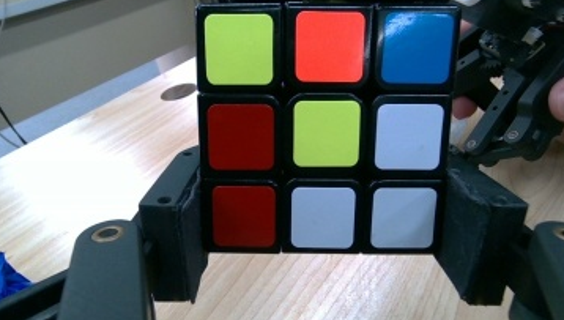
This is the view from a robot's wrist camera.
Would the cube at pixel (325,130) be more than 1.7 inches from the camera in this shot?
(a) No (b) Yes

b

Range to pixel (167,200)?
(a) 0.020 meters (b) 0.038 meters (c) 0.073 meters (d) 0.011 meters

c

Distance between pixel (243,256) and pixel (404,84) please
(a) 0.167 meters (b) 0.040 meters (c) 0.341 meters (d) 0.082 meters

a

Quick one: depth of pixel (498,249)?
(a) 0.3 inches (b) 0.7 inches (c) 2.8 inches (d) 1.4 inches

c

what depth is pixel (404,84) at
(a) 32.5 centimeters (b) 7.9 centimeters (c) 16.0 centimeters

b

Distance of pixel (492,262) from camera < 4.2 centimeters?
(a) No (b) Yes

a

